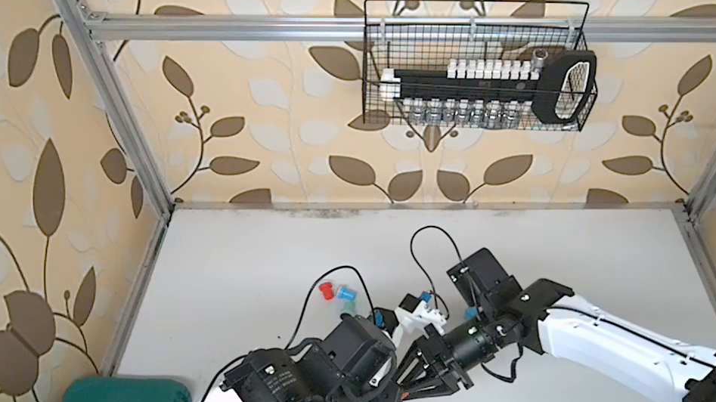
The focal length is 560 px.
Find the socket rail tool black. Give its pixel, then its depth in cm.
(556, 85), 84.6 cm
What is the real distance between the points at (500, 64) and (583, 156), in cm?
42.8
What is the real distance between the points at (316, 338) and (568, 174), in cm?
81.5
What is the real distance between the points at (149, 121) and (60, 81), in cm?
20.4
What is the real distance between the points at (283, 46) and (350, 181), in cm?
33.1
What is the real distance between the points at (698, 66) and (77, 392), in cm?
120.2
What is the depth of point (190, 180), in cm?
121.7
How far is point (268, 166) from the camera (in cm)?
118.3
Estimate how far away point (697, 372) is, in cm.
49.9
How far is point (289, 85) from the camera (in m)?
1.031
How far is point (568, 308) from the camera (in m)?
0.619
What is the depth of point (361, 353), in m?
0.551
